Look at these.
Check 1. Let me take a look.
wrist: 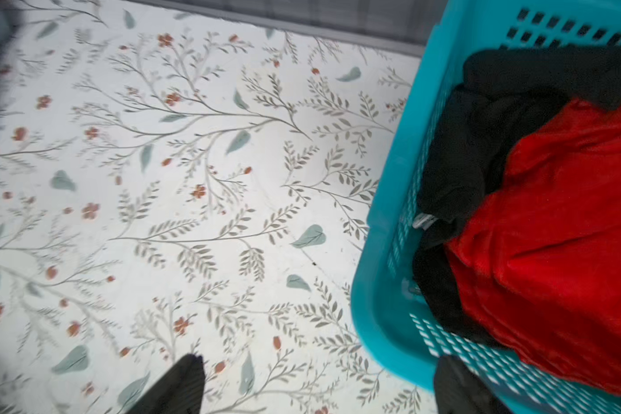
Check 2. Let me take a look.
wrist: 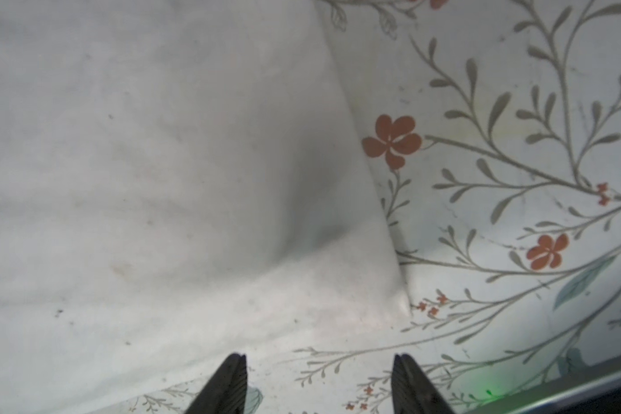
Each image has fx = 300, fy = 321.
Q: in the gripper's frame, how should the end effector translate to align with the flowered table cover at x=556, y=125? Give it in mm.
For a straight-on approach to the flowered table cover at x=556, y=125, shift the end effector 84 millimetres to the right and 62 millimetres up.

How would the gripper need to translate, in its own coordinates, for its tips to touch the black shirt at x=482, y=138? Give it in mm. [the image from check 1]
The hand-frame displacement from the fingertips to the black shirt at x=482, y=138 is 127 millimetres to the right, 23 millimetres up and 164 millimetres forward.

